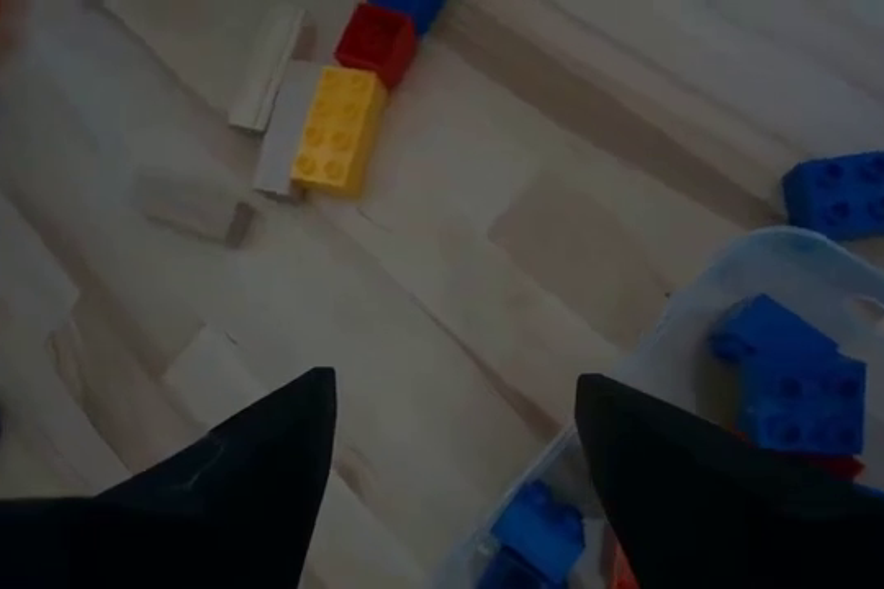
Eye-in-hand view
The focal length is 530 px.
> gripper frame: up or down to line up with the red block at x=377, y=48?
up
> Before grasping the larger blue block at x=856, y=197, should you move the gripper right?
yes
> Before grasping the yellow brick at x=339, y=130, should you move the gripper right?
no
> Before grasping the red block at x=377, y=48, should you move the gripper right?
no
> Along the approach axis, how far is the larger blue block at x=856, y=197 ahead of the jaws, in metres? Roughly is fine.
0.12
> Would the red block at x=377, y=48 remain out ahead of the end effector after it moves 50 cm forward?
no
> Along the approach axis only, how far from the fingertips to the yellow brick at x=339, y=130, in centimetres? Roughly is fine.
19
